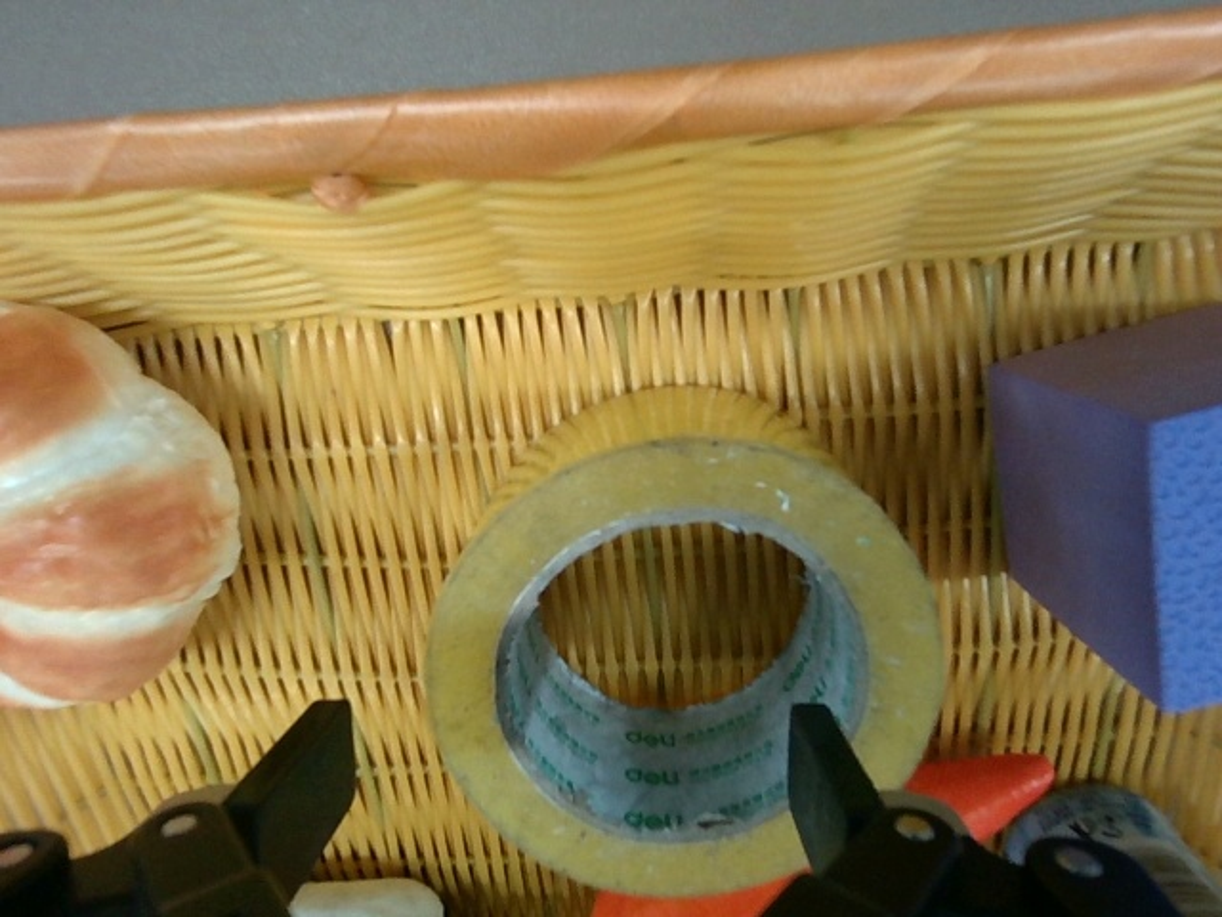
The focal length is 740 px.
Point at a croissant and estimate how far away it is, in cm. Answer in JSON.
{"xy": [117, 476], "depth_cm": 15.2}
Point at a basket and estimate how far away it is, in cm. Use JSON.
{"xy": [384, 287], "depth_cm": 16.9}
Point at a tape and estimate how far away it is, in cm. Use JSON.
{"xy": [638, 801], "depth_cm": 18.1}
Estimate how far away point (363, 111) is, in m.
0.115
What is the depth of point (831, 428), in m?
0.189
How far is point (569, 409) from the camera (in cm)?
18.9
